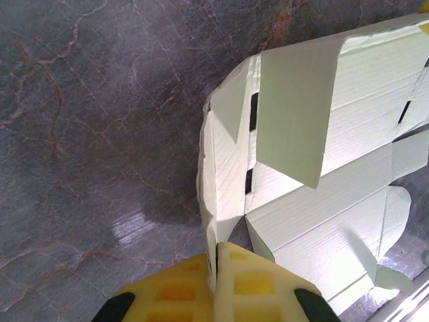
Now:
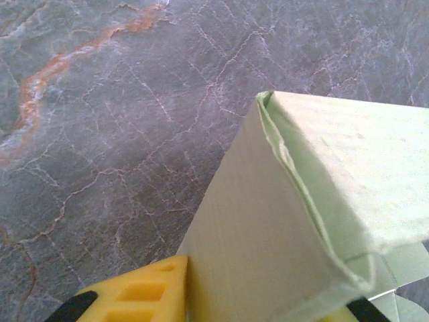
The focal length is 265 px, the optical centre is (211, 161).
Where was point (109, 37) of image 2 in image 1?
out of view
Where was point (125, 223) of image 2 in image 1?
[140, 56]
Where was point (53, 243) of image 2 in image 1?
[71, 68]
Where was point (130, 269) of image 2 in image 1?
[148, 103]
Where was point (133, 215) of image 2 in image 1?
[148, 48]
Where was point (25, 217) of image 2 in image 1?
[38, 35]
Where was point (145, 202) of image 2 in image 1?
[160, 36]
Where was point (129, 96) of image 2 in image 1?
out of view
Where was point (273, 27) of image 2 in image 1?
out of view
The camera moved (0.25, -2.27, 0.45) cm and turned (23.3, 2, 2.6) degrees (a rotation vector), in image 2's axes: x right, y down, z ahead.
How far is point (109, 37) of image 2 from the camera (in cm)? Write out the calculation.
Match in image 1: out of view, so can't triangulate
Depth ≈ 11.6 cm
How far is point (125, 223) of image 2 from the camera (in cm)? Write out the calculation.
Match in image 1: (140, 56)
Lens distortion: small
Without the rotation = (140, 56) rotated by (-23.3, -2, -2.6) degrees = (133, 172)
Shift in y = 172 − 223 = -51 px
Pixels from centre = 172 − 161 = 11 px
Depth = (focal length × move down − pixels from centre × move ahead) / shift = (265 × (-2.27) − 11 × 0.45) / (-51) = (-601.55 − 4.95) / (-51) = -606.5 / (-51) = 11.9 cm
